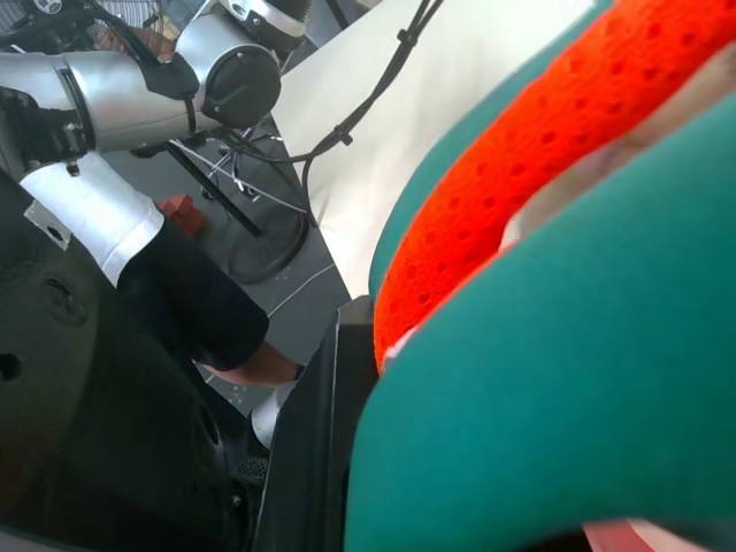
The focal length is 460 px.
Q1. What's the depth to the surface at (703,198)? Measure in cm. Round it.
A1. Around 5 cm.

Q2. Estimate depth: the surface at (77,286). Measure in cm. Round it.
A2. 21 cm from the camera.

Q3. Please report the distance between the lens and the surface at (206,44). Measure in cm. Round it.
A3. Somewhere near 32 cm.

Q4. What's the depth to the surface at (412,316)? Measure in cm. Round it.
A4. I'd estimate 7 cm.

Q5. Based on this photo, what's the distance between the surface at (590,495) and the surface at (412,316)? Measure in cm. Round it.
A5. 3 cm

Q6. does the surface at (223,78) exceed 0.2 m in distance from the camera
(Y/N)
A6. Y

